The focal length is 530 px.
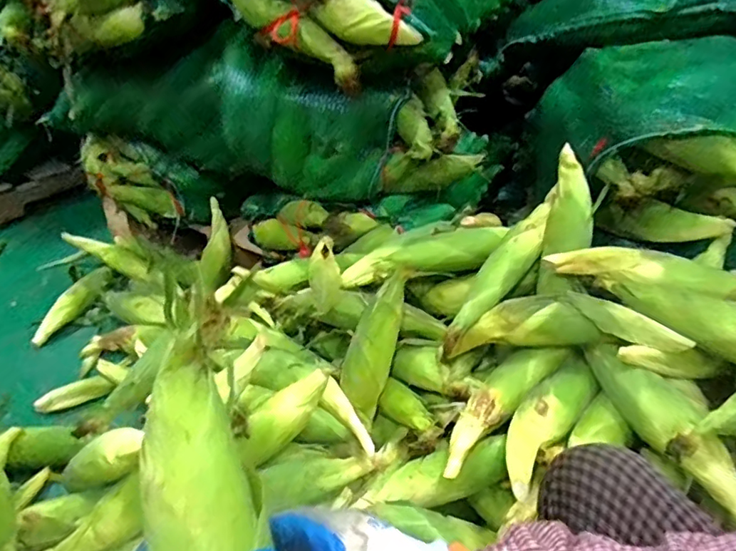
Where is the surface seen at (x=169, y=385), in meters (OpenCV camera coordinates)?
(-0.129, 0.071, 0.343)

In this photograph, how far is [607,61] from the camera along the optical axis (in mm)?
1009

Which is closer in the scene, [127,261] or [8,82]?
[127,261]

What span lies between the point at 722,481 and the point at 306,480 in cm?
55.7

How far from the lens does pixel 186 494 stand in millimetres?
332

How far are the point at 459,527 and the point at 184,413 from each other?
56.4cm

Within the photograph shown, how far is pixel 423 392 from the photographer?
0.945 m

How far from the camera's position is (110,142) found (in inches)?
53.91

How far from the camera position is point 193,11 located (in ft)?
3.475

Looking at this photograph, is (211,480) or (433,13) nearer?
(211,480)

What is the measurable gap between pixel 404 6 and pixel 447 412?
0.659 m

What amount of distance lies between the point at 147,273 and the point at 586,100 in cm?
115.3

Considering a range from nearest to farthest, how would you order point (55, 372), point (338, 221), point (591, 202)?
point (591, 202), point (338, 221), point (55, 372)

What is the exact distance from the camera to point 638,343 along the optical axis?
0.774 metres

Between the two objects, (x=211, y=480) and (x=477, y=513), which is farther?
(x=477, y=513)

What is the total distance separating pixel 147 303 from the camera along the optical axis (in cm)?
126.5

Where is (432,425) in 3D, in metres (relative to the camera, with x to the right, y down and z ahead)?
(0.104, 0.243, 0.854)

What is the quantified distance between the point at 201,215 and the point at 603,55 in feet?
3.362

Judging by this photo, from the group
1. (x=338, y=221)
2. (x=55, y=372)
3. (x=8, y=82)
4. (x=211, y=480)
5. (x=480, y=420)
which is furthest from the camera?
(x=8, y=82)

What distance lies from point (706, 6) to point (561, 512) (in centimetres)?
116.4

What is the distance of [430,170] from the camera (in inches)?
42.75

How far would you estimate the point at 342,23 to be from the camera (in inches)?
32.85

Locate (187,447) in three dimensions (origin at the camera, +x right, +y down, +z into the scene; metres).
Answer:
(-0.115, 0.110, 0.337)
